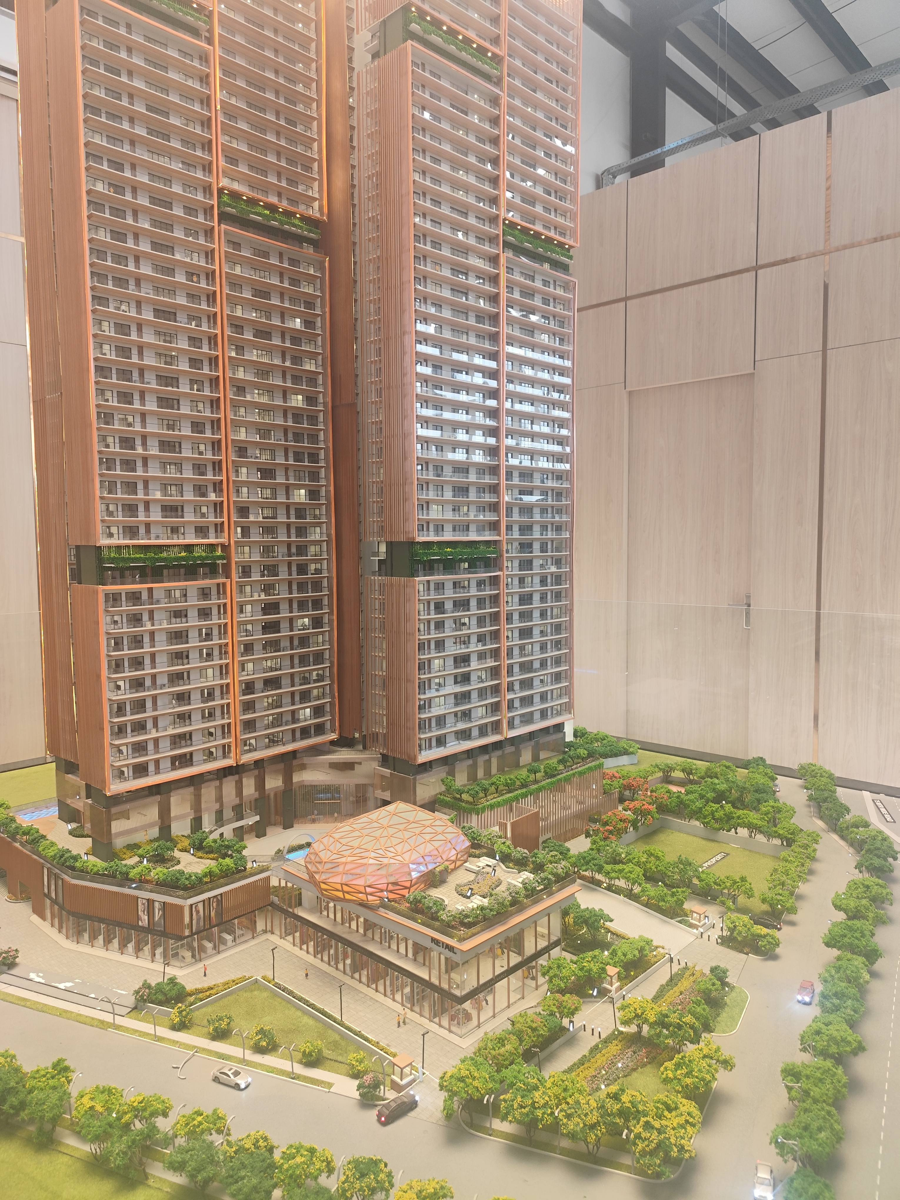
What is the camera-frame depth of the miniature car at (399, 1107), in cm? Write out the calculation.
Edges: (376, 1119), (417, 1095)
Real span across the view: about 6.5 cm
Apparent span = sqrt((417 - 376)^2 + (1119 - 1095)^2) = 48 px
Focal length: about 800 px
Depth = focal length * real span / apparent span = 800 * 6.5 / 48 = 108.3 cm
